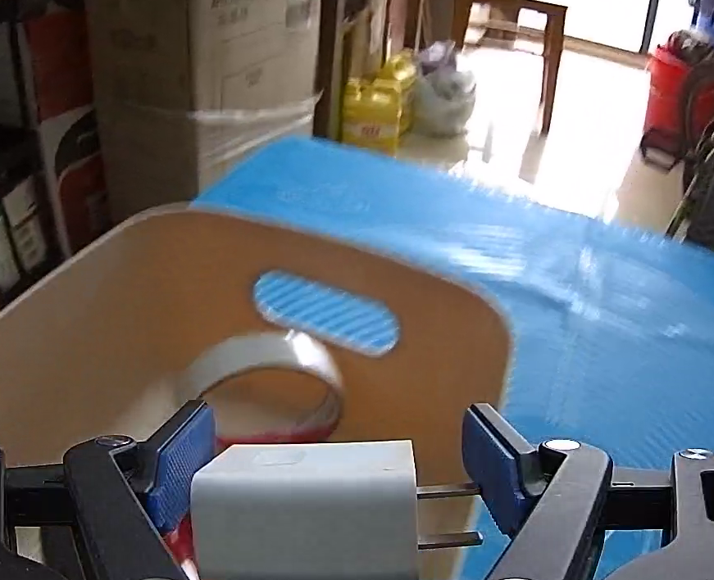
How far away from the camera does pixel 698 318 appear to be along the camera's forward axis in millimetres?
447

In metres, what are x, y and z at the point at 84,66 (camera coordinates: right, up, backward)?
(-0.482, 0.394, -0.958)

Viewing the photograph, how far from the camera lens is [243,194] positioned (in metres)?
0.545

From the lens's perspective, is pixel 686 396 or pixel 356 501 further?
pixel 686 396

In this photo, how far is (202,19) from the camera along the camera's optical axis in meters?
0.821

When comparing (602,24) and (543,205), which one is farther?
(602,24)

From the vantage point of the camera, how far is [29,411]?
252mm

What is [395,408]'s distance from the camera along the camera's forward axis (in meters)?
0.315

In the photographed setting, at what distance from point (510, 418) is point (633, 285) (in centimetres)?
19.6

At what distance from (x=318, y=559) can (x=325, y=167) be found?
1.736ft

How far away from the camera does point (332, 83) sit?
1.263 m

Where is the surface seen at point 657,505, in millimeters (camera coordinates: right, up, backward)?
(48, -34, -85)

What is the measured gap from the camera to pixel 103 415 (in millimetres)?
306

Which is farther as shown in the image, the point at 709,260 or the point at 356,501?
the point at 709,260

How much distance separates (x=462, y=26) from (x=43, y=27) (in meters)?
1.313

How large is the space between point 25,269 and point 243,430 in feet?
2.956

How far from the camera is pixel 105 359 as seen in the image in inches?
11.71
